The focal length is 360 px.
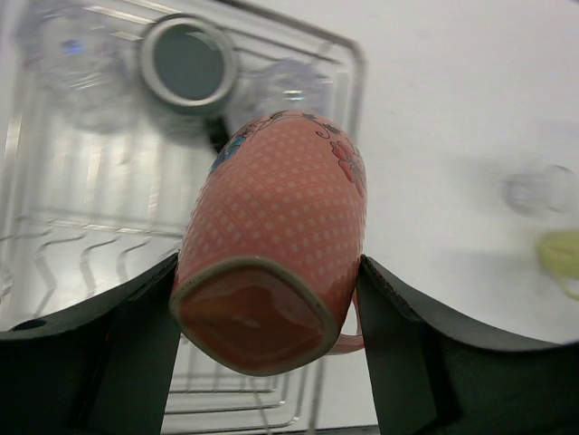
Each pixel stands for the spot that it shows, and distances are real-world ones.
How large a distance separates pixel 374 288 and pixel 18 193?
37.7 cm

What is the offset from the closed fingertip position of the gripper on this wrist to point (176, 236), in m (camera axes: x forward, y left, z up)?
(0.249, 0.119, -0.002)

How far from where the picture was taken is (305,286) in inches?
4.16

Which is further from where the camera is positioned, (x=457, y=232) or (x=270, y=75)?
(x=457, y=232)

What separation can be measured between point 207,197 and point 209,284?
0.035 metres

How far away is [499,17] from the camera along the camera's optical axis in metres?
0.551

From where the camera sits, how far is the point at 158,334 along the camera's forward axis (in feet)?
0.364

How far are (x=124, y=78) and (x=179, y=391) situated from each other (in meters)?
0.354

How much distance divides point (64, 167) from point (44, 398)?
36.1 centimetres

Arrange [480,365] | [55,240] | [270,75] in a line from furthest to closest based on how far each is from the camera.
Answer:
[55,240], [270,75], [480,365]

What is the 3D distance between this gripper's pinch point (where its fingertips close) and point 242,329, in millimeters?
39

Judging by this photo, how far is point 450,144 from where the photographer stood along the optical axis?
1.732ft

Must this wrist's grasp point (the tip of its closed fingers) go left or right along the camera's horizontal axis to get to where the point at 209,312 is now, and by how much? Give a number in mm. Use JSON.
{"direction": "left", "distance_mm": 19}

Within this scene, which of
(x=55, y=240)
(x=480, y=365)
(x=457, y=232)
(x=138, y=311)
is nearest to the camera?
(x=480, y=365)

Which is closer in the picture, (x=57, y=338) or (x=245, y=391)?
(x=57, y=338)

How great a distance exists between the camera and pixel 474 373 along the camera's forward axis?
57mm

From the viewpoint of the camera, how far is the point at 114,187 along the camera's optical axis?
375 mm

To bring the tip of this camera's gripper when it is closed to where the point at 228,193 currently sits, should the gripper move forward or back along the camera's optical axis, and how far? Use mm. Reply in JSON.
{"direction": "back", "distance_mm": 28}

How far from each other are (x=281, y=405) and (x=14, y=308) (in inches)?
12.65

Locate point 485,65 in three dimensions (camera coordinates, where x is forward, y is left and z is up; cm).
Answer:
(54.5, -30.7, 23.9)

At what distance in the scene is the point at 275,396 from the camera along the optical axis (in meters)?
0.449

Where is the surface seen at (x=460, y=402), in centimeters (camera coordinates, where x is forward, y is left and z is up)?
(6.2, -3.1, -3.2)

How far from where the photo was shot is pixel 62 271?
0.361 metres

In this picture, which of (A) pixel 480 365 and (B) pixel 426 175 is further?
(B) pixel 426 175

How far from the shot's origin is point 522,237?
58.8 centimetres

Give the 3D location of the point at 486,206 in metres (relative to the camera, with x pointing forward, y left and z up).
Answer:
(0.558, -0.314, 0.022)

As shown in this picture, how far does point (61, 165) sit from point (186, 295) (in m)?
0.328
